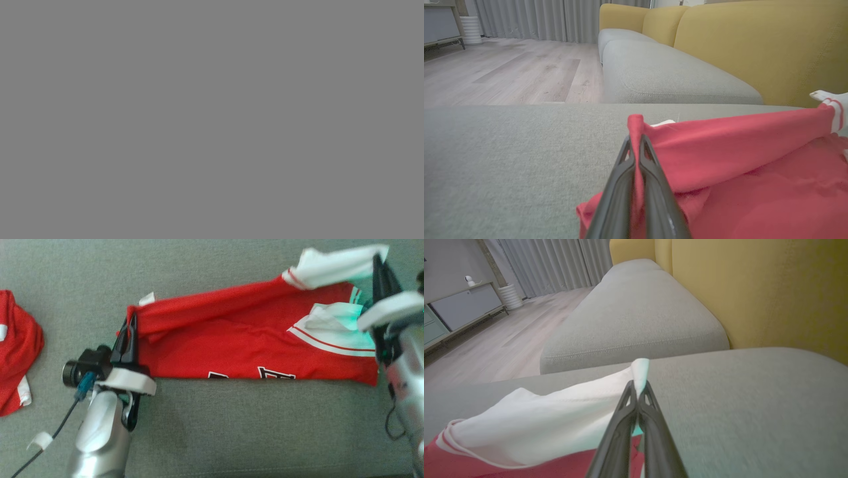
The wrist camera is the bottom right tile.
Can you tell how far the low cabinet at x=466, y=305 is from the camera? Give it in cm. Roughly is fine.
approximately 183 cm
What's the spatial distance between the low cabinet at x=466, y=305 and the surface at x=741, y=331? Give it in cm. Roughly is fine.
approximately 277 cm
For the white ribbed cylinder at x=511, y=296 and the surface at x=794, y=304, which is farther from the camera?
the white ribbed cylinder at x=511, y=296
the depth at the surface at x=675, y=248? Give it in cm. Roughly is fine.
approximately 103 cm
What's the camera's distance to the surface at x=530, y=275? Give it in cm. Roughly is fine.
approximately 309 cm
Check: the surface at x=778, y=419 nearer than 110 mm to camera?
no
